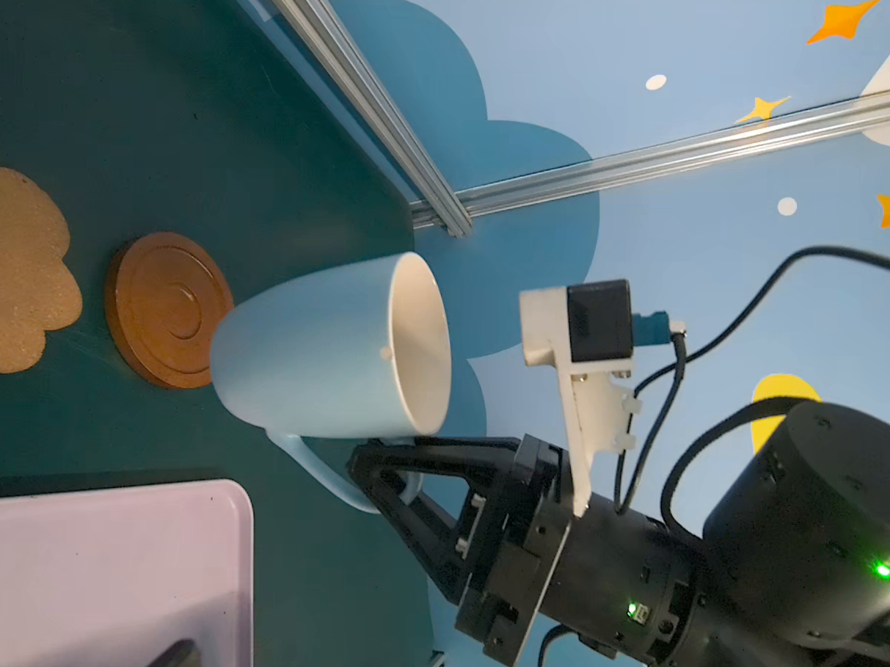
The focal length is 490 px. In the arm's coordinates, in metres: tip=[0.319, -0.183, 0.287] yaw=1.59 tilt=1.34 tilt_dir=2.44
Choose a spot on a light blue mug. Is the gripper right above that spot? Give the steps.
Light blue mug: at (317, 343)
Going straight down, the gripper lands: left of the image
Error right in the image ≈ 0.064 m
Error up in the image ≈ 0.097 m
Image right, in the arm's axes = (cos(yaw), sin(yaw)) = (cos(1.59), sin(1.59)) = (-0.019, 1.000)
Image up, in the arm's axes = (-sin(yaw), cos(yaw)) = (-1.000, -0.019)
Move = error right × image right + error up × image up = 0.064 × (-0.019, 1.000) + 0.097 × (-1.000, -0.019) = (-0.098, 0.062) m
New position = tip + move = (0.319, -0.183) + (-0.098, 0.062) = (0.221, -0.121) m
Length of the move = √((-0.098)² + 0.062²) = 0.116 m
Lined up (within 0.02 m)? 0.116 ≥ 0.02, so no
